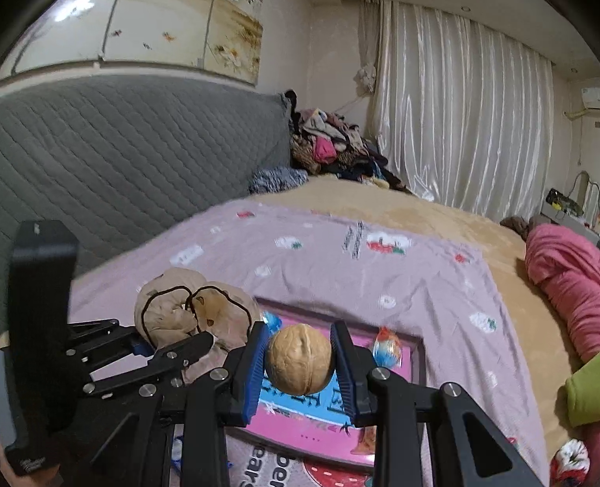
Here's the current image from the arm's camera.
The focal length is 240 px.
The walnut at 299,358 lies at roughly 4in from the camera.
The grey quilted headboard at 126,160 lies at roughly 22in from the camera.
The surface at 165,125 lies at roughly 27in from the camera.
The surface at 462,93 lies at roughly 65in from the camera.
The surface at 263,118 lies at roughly 51in from the camera.
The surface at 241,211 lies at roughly 33in from the camera.
